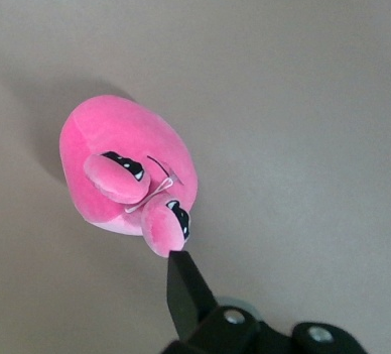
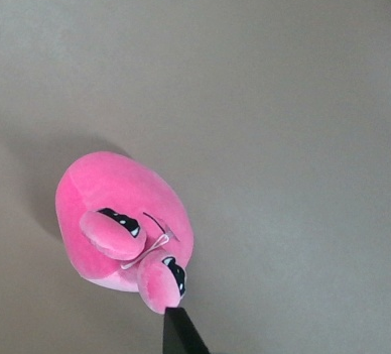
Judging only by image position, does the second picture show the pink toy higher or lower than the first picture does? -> lower
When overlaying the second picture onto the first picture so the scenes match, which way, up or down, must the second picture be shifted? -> up
